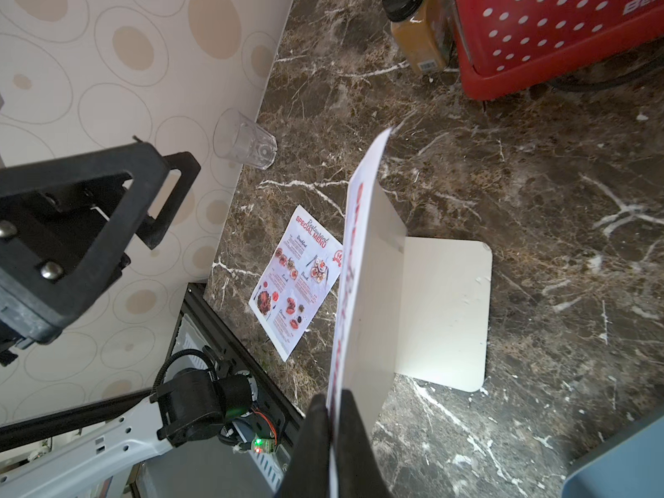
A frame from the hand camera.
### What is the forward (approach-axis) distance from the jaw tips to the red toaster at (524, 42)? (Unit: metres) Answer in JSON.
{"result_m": 0.226}

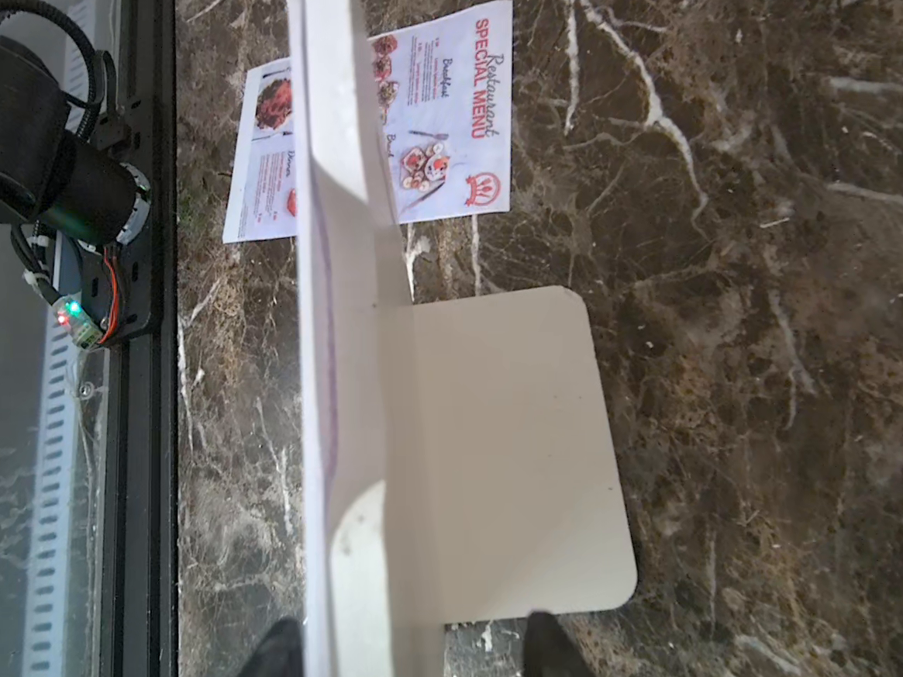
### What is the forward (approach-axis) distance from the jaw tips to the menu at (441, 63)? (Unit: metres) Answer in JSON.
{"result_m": 0.324}

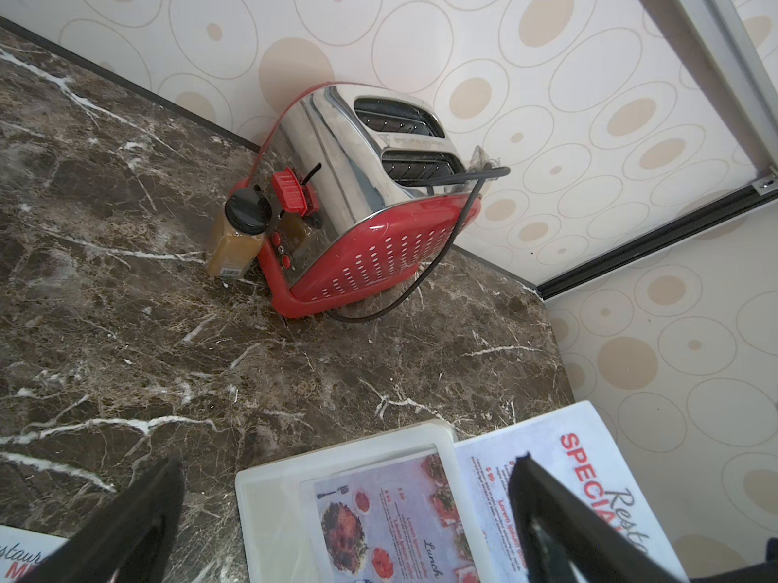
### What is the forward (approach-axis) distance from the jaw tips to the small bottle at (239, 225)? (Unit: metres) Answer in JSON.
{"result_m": 0.237}

